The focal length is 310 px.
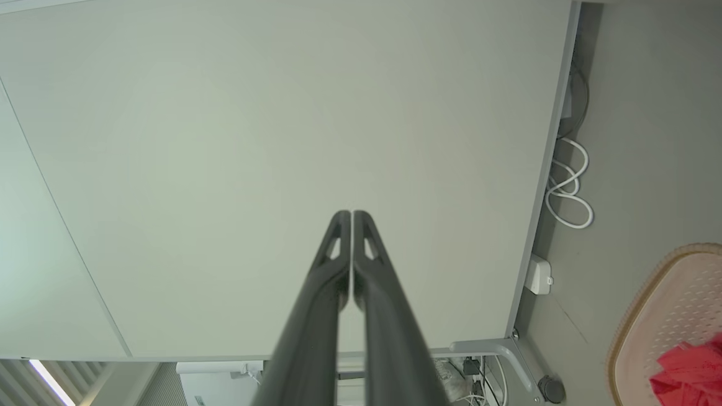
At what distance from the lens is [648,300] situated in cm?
35.8

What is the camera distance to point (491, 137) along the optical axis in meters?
0.645

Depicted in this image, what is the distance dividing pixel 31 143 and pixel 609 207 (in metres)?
1.204

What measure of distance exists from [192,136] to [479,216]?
0.660 m

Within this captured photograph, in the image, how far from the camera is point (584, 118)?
64.4 centimetres

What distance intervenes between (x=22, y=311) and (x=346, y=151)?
1.067 m

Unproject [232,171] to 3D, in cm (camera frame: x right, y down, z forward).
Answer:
(-28.0, -6.9, 65.4)

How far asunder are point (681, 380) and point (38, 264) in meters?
1.301

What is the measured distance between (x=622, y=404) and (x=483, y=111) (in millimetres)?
523

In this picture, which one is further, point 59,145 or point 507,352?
point 507,352

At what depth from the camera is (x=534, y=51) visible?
577mm

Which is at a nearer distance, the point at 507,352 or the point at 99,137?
the point at 99,137

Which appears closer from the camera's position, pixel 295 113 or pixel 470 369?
pixel 295 113

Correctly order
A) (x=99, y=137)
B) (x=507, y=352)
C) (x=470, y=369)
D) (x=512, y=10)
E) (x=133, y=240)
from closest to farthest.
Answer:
(x=512, y=10)
(x=99, y=137)
(x=133, y=240)
(x=507, y=352)
(x=470, y=369)

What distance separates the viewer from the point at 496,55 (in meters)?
0.577

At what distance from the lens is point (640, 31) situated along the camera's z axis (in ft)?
1.622

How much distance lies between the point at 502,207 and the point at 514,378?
26.91 inches

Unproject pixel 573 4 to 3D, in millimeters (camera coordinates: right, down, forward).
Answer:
(384, -360, 539)

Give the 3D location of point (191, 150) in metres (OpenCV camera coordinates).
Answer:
(-0.358, -0.111, 0.631)

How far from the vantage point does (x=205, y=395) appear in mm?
1058

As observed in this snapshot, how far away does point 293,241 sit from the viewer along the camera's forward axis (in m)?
0.736

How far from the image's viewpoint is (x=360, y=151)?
25.46 inches

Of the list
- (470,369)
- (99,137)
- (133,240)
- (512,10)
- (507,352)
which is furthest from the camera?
(470,369)
